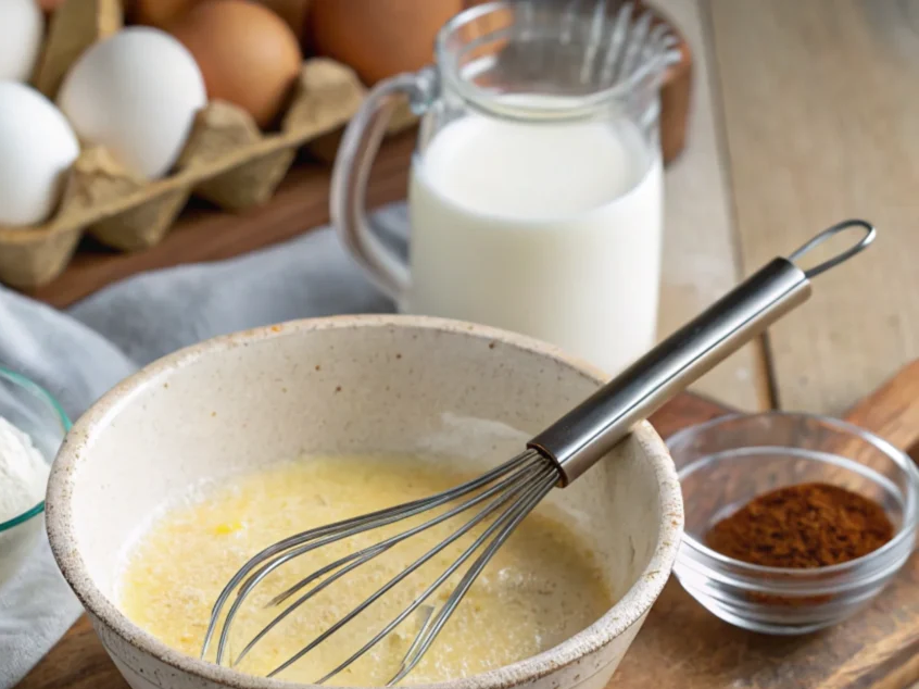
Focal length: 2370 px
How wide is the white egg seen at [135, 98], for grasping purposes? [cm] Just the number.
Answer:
4.8
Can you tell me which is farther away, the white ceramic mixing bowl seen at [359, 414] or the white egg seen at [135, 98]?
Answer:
white egg
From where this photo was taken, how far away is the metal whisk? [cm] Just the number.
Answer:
62.8
